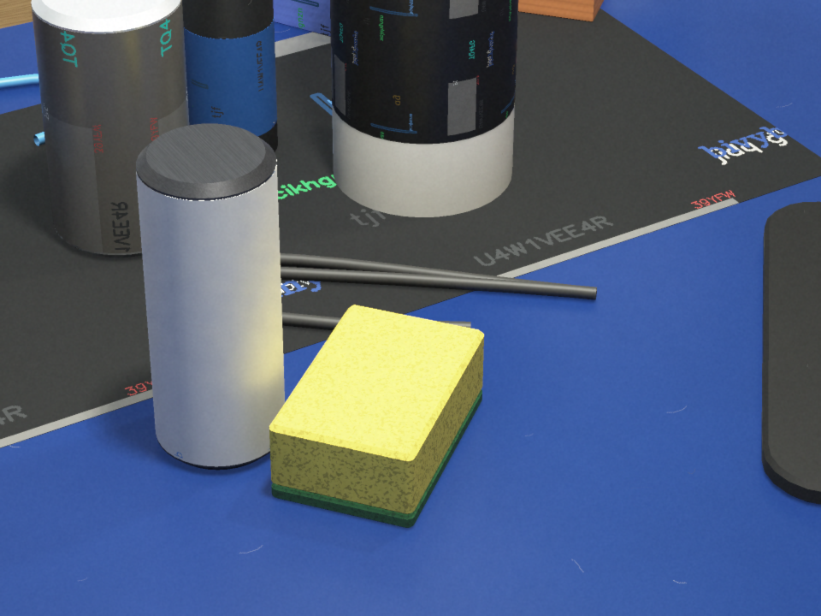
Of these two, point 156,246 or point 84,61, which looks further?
point 84,61

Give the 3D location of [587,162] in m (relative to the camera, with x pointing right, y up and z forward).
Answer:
(0.087, 0.072, 1.092)

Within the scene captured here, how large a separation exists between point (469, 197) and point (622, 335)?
122 mm

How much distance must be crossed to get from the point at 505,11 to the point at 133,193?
189 millimetres

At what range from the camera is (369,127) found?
1031 mm

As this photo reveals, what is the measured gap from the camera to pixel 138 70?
964mm

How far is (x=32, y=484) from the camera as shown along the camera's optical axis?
881mm

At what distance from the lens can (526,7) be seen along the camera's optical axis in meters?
1.23

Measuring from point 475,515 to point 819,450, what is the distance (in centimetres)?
14.2

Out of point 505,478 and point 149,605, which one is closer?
point 149,605

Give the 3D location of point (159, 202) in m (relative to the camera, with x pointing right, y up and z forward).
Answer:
(-0.093, 0.039, 0.820)

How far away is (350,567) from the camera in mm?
840

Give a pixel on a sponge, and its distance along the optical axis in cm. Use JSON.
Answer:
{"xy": [377, 416], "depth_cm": 86.0}

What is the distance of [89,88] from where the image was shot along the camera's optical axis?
37.98 inches

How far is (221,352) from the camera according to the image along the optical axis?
852mm

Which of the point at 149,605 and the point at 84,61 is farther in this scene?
the point at 84,61

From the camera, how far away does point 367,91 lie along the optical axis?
1020mm
